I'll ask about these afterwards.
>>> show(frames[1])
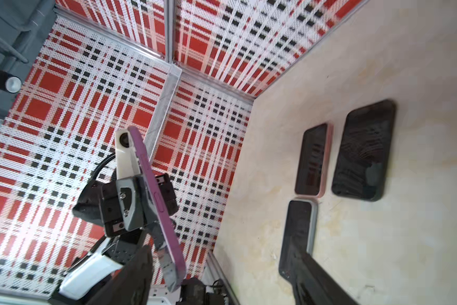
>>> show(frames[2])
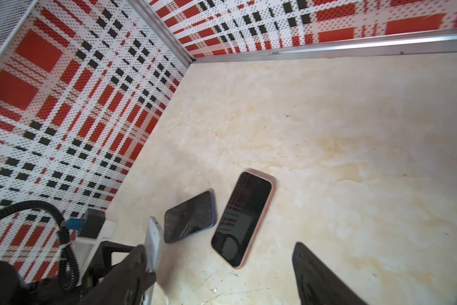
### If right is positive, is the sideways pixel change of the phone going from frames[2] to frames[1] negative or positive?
Positive

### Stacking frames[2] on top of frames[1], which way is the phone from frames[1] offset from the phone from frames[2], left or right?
Right

